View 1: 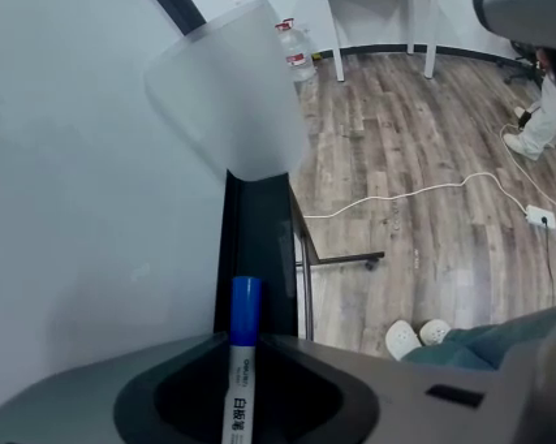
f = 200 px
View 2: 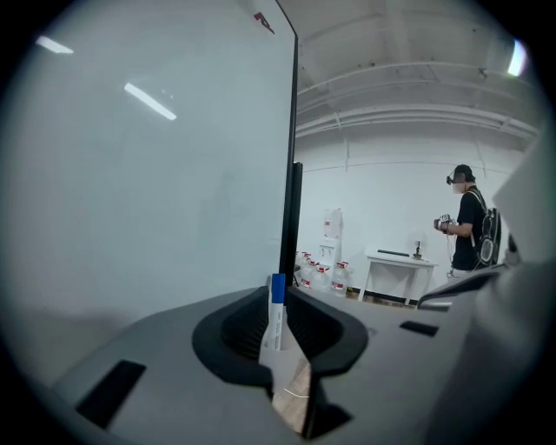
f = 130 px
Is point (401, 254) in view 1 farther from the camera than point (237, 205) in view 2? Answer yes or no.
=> yes
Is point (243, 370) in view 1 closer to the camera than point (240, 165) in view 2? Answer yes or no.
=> yes
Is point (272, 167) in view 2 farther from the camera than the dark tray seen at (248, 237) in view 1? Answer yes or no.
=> yes
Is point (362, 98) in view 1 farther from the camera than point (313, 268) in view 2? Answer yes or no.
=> no
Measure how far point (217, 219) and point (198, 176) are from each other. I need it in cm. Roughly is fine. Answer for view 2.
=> 4 cm
